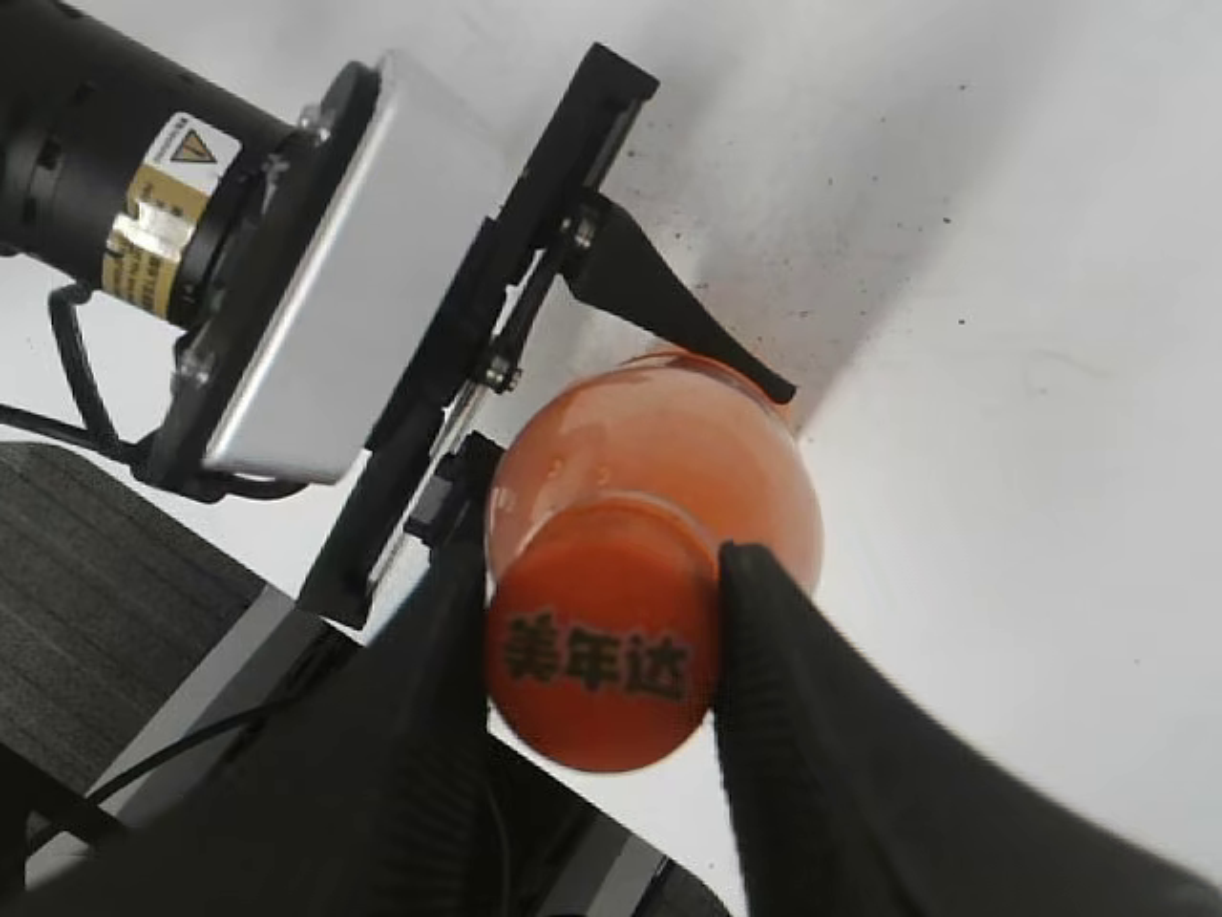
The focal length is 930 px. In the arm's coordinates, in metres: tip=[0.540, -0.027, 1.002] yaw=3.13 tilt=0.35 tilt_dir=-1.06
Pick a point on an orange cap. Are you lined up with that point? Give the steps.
Orange cap: at (606, 656)
Where the gripper would land: (606, 620)
Gap right in the image ≈ 0.001 m
Gap up in the image ≈ 0.000 m
Image right, in the arm's axes = (cos(yaw), sin(yaw)) = (cos(3.13), sin(3.13)) = (-1.000, 0.012)
Image up, in the arm's axes = (-sin(yaw), cos(yaw)) = (-0.012, -1.000)
Move = gap right × image right + gap up × image up = 0.001 × (-1.000, 0.012) + 0.000 × (-0.012, -1.000) = (-0.001, 0.000) m
Target = tip + move = (0.540, -0.027) + (-0.001, 0.000) = (0.539, -0.027) m
Length of the move = √((-0.001)² + 0.000²) = 0.001 m
Lined up (within 0.02 m)? 0.001 < 0.02, so yes
